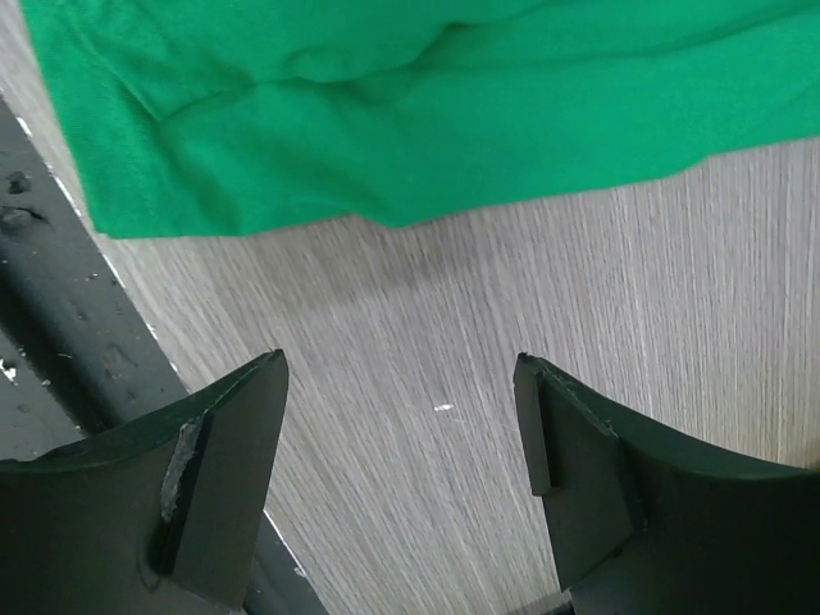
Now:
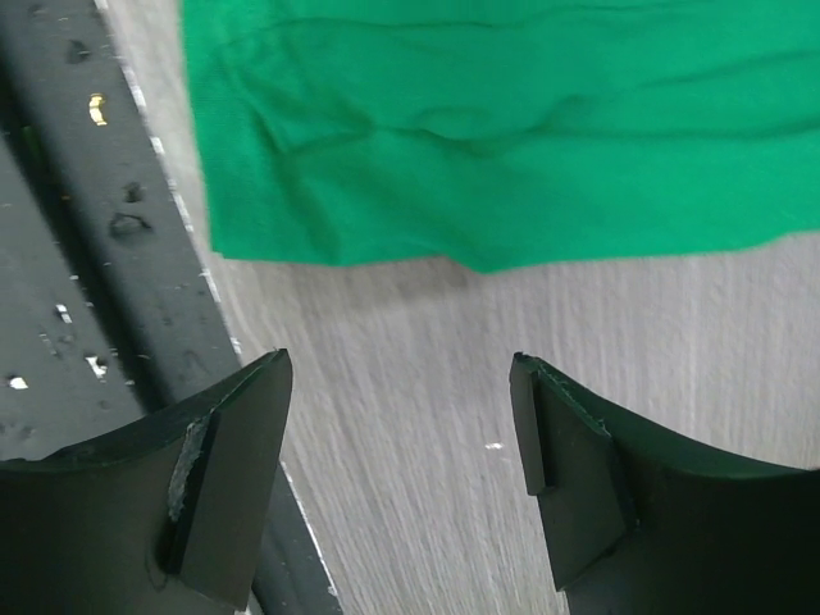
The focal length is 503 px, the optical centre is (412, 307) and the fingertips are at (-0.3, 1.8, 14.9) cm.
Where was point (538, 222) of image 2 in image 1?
[447, 166]
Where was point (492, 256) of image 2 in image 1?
[405, 209]
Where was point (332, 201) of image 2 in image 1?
[223, 167]
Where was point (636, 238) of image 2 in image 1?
[555, 174]
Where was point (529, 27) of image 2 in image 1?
out of view
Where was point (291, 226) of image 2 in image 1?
[179, 197]
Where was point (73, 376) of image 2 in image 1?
out of view
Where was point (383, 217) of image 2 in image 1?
[280, 178]
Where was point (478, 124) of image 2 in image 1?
[349, 64]
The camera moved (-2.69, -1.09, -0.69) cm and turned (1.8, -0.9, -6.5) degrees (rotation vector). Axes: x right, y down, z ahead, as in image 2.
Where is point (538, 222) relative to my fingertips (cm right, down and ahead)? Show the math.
Match in image 1: (447, 166)
Lens distortion: small
Without the rotation = (447, 166) rotated by (-1.8, 0.9, 6.5) degrees = (469, 188)
Disparity in x = 469 − 538 = -69 px
Pixels from centre = 469 − 412 = 57 px
Depth = (focal length × move right − pixels from centre × move ahead) / disparity = (503 × (-2.69) − 57 × (-0.69)) / (-69) = (-1353.07 − (-39.33)) / (-69) = -1313.74 / (-69) = 19.0 cm
Right of the camera = (x − centre x) × depth / focal length = (538 − 412) × 19.0 / 503 = 4.8 cm
Down from the camera = (y − centre y) × depth / focal length = (222 − 307) × 19.0 / 503 = -3.2 cm
Offset = (right, down, depth) − fingertips = (4.8, -3.2, 19.0) − (-0.3, 1.8, 14.9) = (5.1, -5.0, 4.1) cm
Between the fingers? no
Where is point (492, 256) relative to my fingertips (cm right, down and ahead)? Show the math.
Match in image 1: (405, 209)
Lens distortion: small
Without the rotation = (405, 209) rotated by (-1.8, 0.9, 6.5) degrees = (423, 226)
Disparity in x = 423 − 492 = -69 px
Pixels from centre = 423 − 412 = 11 px
Depth = (focal length × move right − pixels from centre × move ahead) / disparity = (503 × (-2.69) − 11 × (-0.69)) / (-69) = (-1353.07 − (-7.59)) / (-69) = -1345.48 / (-69) = 19.5 cm
Right of the camera = (x − centre x) × depth / focal length = (492 − 412) × 19.5 / 503 = 3.1 cm
Down from the camera = (y − centre y) × depth / focal length = (256 − 307) × 19.5 / 503 = -2.0 cm
Offset = (right, down, depth) − fingertips = (3.1, -2.0, 19.5) − (-0.3, 1.8, 14.9) = (3.4, -3.8, 4.6) cm
Between the fingers? no
